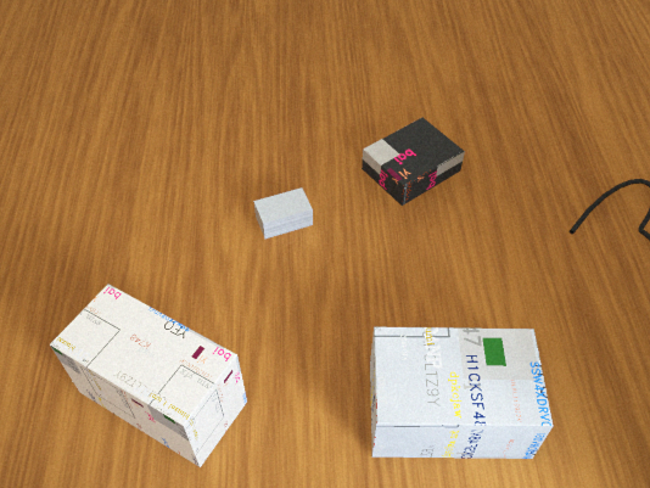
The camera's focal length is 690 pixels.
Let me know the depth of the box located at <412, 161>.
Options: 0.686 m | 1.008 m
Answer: 0.686 m
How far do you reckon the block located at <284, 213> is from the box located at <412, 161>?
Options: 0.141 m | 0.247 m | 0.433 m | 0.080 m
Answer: 0.141 m
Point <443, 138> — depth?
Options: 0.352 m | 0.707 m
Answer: 0.707 m
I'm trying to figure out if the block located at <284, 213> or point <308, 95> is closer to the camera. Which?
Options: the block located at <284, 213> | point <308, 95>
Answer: the block located at <284, 213>
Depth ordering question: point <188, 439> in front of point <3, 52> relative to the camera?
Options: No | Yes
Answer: Yes
